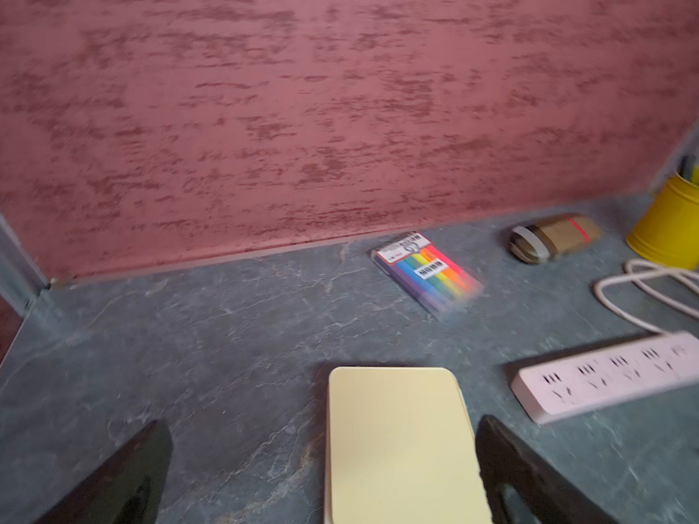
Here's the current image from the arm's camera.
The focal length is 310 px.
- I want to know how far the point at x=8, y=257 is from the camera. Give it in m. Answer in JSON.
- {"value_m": 0.356}
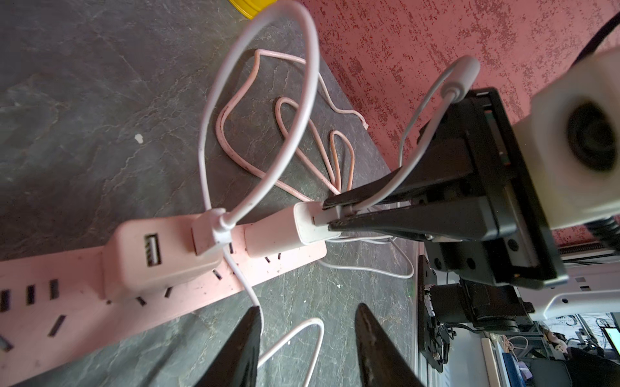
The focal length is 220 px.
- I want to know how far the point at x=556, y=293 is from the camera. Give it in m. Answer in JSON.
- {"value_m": 0.297}
